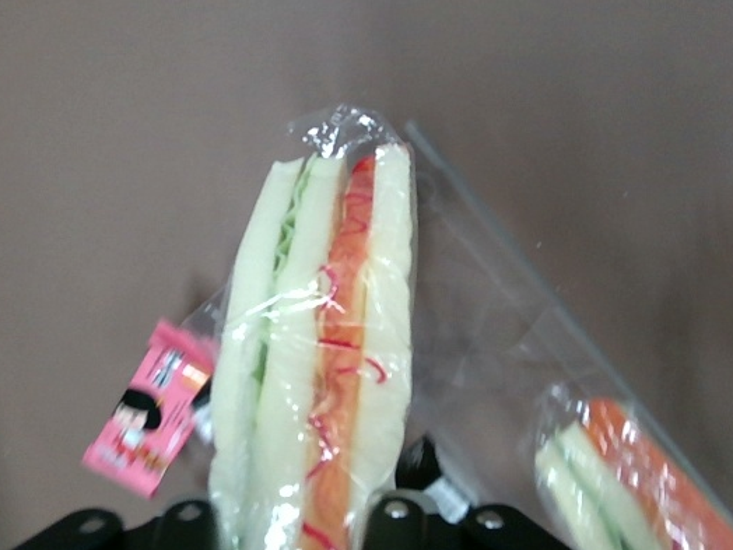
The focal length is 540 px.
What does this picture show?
A wrapped sandwich sits between black gripper fingers, with a small pink packet and another wrapped food item nearby on a brownish-grey surface.

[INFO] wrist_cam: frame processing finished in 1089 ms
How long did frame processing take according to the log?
1089 ms

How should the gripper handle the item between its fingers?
Gently, without squashing it.

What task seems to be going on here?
The gripper seems to be picking up or placing a packaged sandwich.

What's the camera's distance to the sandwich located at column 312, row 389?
12.3 cm

